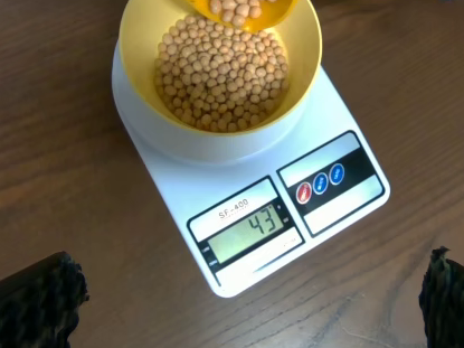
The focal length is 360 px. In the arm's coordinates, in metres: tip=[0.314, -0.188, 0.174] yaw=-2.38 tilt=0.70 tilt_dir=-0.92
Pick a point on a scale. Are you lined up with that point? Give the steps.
Scale: pixel (169, 191)
Spot straight below the gripper: (231, 255)
Gap right in the image ≈ -0.043 m
Gap up in the image ≈ 0.043 m
Image right, in the arm's axes = (cos(yaw), sin(yaw)) = (cos(-2.38), sin(-2.38)) = (-0.724, -0.690)
Image up, in the arm's axes = (-sin(yaw), cos(yaw)) = (0.690, -0.724)
Move = gap right × image right + gap up × image up = -0.043 × (-0.724, -0.690) + 0.043 × (0.690, -0.724) = (0.061, -0.001) m
New position = tip + move = (0.314, -0.188) + (0.061, -0.001) = (0.375, -0.189) m
Length of the move = √(0.061² + (-0.001)²) = 0.061 m
Lined up (within 0.02 m)? 0.061 ≥ 0.02, so no
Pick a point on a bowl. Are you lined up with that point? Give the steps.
Bowl: pixel (136, 45)
Spot straight below the gripper: (231, 255)
Gap right in the image ≈ -0.062 m
Gap up in the image ≈ 0.126 m
Image right, in the arm's axes = (cos(yaw), sin(yaw)) = (cos(-2.38), sin(-2.38)) = (-0.724, -0.690)
Image up, in the arm's axes = (-sin(yaw), cos(yaw)) = (0.690, -0.724)
Move = gap right × image right + gap up × image up = -0.062 × (-0.724, -0.690) + 0.126 × (0.690, -0.724) = (0.132, -0.048) m
New position = tip + move = (0.314, -0.188) + (0.132, -0.048) = (0.446, -0.236) m
Length of the move = √(0.132² + (-0.048)²) = 0.140 m
Lined up (within 0.02 m)? 0.140 ≥ 0.02, so no
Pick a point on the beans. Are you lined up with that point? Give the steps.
Beans: pixel (219, 83)
Spot straight below the gripper: (231, 255)
Gap right in the image ≈ -0.012 m
Gap up in the image ≈ 0.112 m
Image right, in the arm's axes = (cos(yaw), sin(yaw)) = (cos(-2.38), sin(-2.38)) = (-0.724, -0.690)
Image up, in the arm's axes = (-sin(yaw), cos(yaw)) = (0.690, -0.724)
Move = gap right × image right + gap up × image up = -0.012 × (-0.724, -0.690) + 0.112 × (0.690, -0.724) = (0.086, -0.073) m
New position = tip + move = (0.314, -0.188) + (0.086, -0.073) = (0.400, -0.261) m
Length of the move = √(0.086² + (-0.073)²) = 0.113 m
Lined up (within 0.02 m)? 0.113 ≥ 0.02, so no
